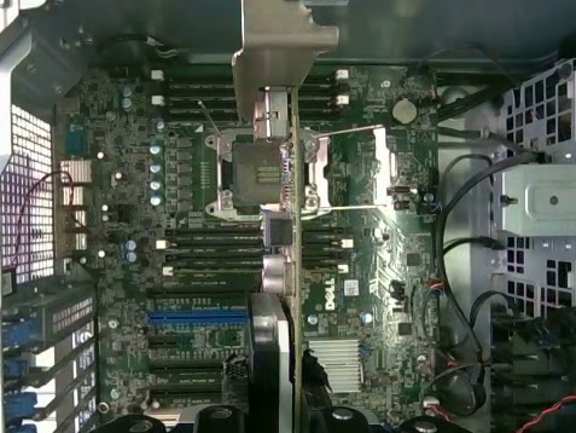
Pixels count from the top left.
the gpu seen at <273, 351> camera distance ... 13.2cm
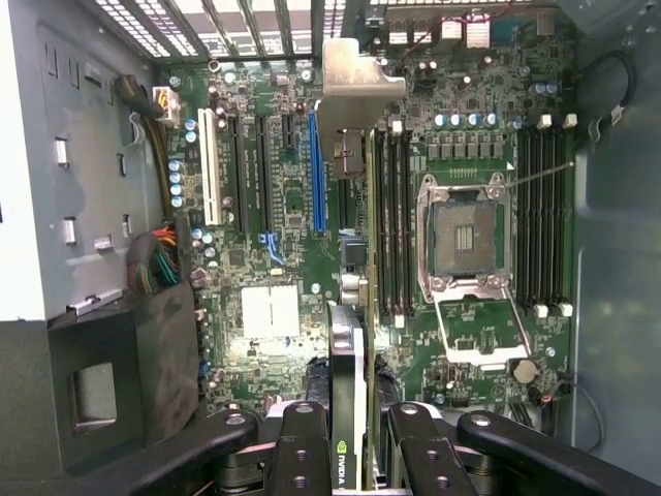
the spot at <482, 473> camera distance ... 9.4cm
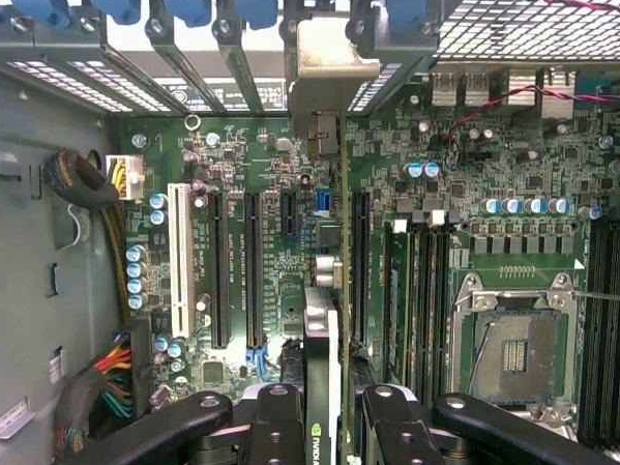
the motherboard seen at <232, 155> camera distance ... 23.2cm
